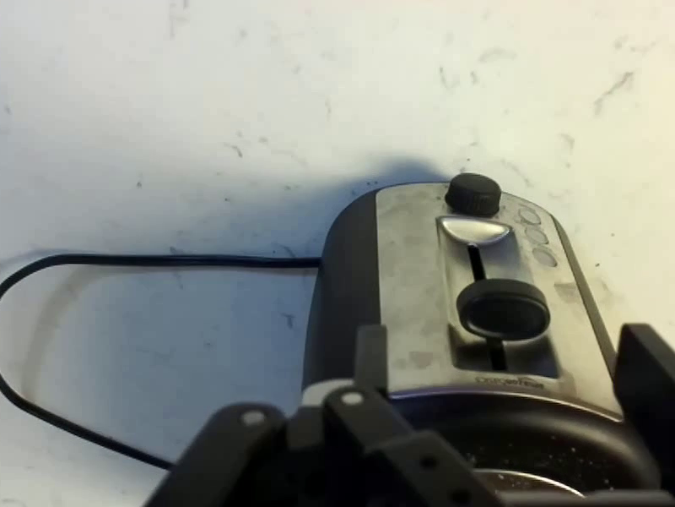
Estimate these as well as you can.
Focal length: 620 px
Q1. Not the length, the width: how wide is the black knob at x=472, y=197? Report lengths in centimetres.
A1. 2.7 cm

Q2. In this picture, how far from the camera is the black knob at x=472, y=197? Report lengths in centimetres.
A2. 31.4 cm

